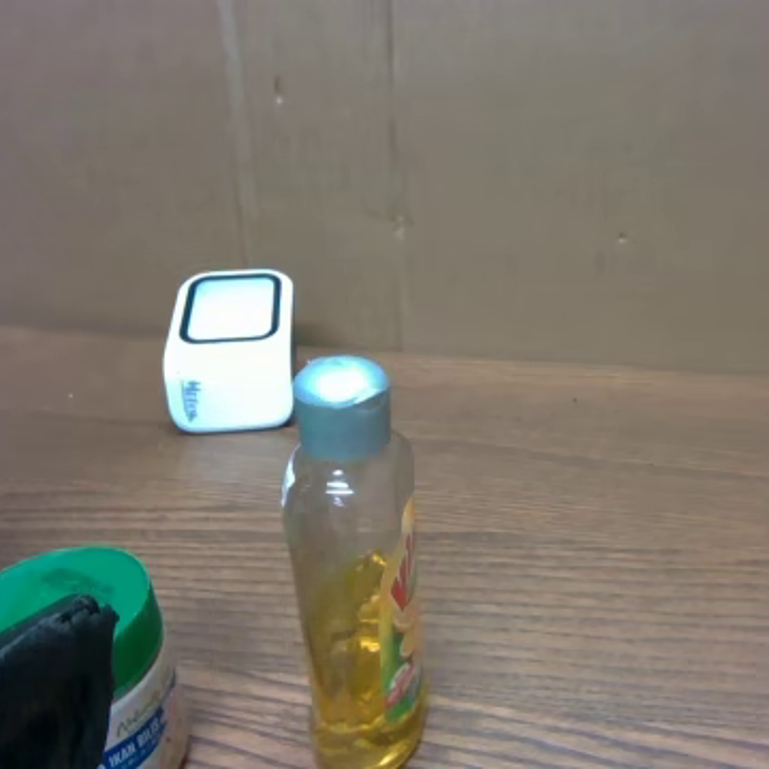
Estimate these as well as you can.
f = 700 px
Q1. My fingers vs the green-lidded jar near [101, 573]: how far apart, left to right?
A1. For the fingers to line up with the green-lidded jar near [101, 573], the hand should shift 139 millimetres to the left.

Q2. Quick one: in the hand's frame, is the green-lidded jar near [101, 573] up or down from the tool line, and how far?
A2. The TCP, moving up or down in the gripper's frame to center on the green-lidded jar near [101, 573], needs to go 98 millimetres down.

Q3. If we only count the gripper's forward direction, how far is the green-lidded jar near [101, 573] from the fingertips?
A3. The approach-axis offset between the TCP and the green-lidded jar near [101, 573] is 128 millimetres.

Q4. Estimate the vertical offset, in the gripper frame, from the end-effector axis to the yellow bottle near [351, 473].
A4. In the gripper frame, the vertical correction needed to align with the yellow bottle near [351, 473] is 49 millimetres down.

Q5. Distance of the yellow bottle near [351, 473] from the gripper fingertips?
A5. The gap from the gripper tips to the yellow bottle is around 136 millimetres.

